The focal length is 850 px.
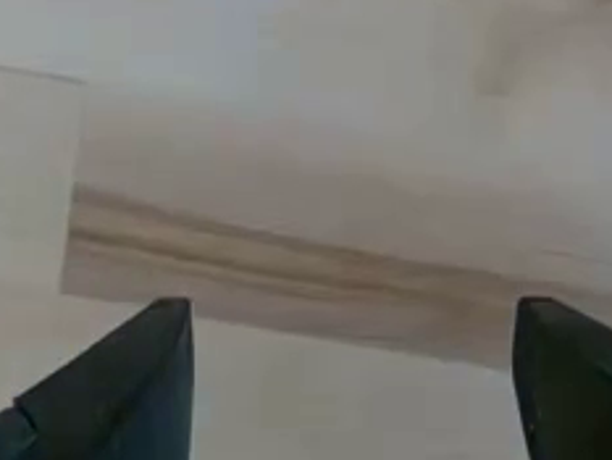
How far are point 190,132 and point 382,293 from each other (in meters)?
0.05

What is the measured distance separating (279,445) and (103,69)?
0.09 m

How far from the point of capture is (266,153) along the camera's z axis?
0.561 ft

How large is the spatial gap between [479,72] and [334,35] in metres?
0.03

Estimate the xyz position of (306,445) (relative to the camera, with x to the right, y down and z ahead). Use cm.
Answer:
(0.0, 4.5, 18.1)

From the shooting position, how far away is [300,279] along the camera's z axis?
175 mm

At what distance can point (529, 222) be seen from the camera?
17.3cm

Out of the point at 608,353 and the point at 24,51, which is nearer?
the point at 608,353

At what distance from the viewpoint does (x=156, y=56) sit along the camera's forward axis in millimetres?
168

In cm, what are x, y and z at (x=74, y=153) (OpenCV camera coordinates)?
(-4.7, -1.5, 17.1)

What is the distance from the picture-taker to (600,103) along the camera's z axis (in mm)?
170

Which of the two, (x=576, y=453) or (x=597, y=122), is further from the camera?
(x=597, y=122)

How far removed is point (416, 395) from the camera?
17.9 centimetres

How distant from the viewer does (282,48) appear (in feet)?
0.55

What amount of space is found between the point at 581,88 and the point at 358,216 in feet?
0.17

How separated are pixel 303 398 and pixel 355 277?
0.091ft

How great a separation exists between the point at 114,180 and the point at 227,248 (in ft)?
0.09

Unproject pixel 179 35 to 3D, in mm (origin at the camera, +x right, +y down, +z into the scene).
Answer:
(-25, -38, 167)

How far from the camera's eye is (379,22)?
167 mm

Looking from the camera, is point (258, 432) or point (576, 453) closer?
point (576, 453)

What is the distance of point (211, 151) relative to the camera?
0.17 metres
